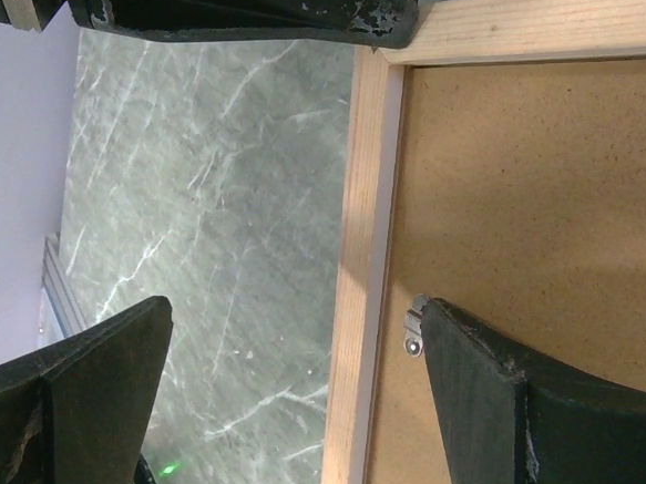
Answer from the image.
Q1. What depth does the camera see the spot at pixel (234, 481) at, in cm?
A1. 28.7

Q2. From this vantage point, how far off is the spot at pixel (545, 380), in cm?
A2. 8.1

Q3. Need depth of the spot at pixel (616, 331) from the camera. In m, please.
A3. 0.116

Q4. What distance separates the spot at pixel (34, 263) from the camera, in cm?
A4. 54.9

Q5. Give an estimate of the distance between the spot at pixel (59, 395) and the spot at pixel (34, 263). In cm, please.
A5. 54.8

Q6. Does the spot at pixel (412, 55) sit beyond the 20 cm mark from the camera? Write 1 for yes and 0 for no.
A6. 0

